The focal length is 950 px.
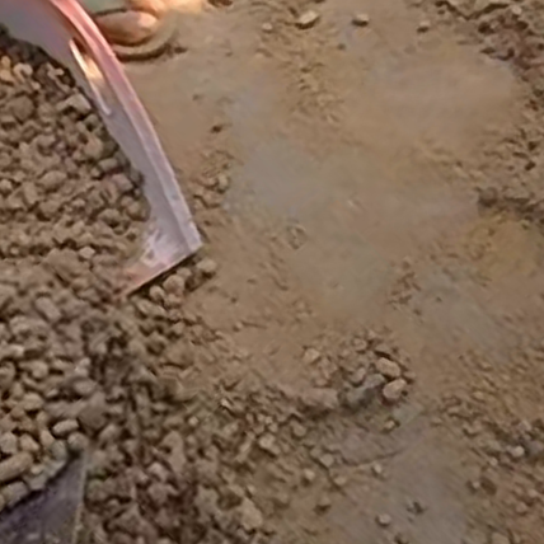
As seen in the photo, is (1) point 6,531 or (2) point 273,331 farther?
(2) point 273,331

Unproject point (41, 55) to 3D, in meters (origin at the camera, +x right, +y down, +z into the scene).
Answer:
(-0.249, -0.234, 1.043)

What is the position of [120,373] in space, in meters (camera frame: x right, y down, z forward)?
(-0.137, 0.091, 0.861)

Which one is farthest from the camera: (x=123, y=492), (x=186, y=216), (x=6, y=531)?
(x=186, y=216)

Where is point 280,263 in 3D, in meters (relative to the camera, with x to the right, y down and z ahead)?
(0.009, -0.008, 0.982)

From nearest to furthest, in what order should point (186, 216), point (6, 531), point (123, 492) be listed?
point (6, 531) < point (123, 492) < point (186, 216)

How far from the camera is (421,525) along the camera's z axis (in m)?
0.900

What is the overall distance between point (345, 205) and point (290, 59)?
184 millimetres

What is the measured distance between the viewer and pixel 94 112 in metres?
1.024

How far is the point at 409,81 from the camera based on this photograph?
3.370 ft

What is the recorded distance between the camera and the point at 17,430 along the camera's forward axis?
0.764 meters

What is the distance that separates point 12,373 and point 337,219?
1.227ft

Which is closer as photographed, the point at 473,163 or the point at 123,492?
the point at 123,492

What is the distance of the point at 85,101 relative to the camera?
1.030m

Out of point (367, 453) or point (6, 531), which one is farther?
point (367, 453)

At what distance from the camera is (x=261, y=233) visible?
99.6 centimetres

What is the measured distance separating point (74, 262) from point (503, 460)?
469mm

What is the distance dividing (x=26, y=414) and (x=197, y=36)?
19.83 inches

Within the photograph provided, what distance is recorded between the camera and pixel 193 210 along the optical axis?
101.0cm

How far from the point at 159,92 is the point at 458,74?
325mm

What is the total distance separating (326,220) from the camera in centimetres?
99.4

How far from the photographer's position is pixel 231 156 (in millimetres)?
1021

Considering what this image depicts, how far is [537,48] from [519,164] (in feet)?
0.440
